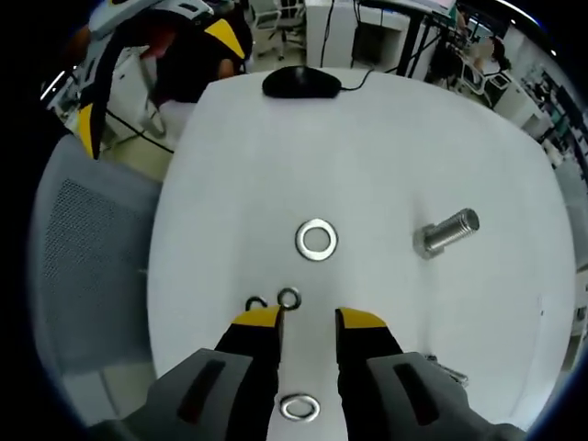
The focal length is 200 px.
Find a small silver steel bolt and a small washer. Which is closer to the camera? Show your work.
Small silver steel bolt: pixel (432, 239), depth ≈ 13.3 cm
Small washer: pixel (315, 256), depth ≈ 15.4 cm
Compare the depths: 13.3 < 15.4
Answer: small silver steel bolt
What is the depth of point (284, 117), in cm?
21.1
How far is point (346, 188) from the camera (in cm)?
17.4
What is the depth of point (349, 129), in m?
0.200
